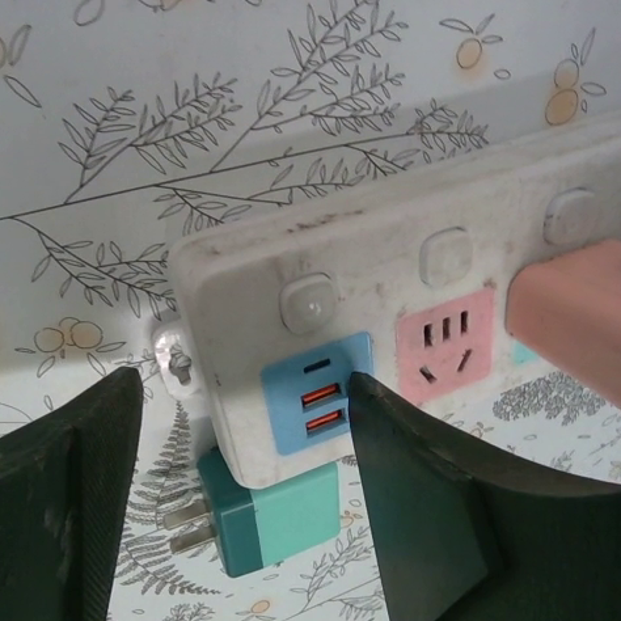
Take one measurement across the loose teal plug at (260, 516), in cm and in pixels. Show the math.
Physical span ≈ 5.7 cm
Opposite edges: (186, 508), (338, 526)
Apparent span = √((338 − 186)² + (526 − 508)²) = 153 px
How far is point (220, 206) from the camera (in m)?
0.149
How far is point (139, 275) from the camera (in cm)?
15.1
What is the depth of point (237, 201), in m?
0.150
